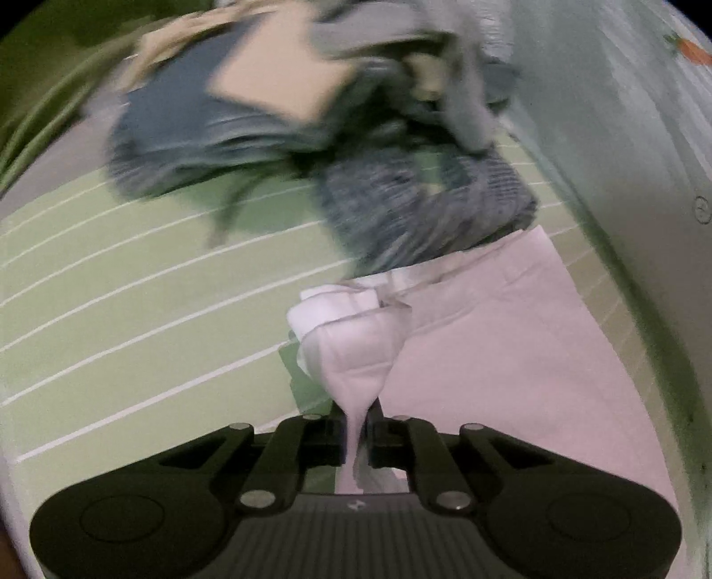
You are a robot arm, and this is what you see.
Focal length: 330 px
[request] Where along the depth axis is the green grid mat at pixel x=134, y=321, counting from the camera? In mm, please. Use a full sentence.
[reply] The estimated depth of the green grid mat at pixel x=134, y=321 from the camera is 169 mm.
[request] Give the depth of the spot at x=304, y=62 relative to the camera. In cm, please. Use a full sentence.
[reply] The spot at x=304, y=62 is at a depth of 15.5 cm.
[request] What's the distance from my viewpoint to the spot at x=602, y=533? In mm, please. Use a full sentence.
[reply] The estimated depth of the spot at x=602, y=533 from the camera is 39 mm.
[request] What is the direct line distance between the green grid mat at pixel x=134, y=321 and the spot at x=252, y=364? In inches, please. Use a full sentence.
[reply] From the green grid mat at pixel x=134, y=321 to the spot at x=252, y=364 it is 3.1 in.
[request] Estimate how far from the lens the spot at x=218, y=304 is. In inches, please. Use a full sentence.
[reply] Relative to the camera, the spot at x=218, y=304 sits at a depth of 7.5 in.
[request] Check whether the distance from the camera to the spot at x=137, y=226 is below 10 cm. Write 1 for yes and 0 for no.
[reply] 0
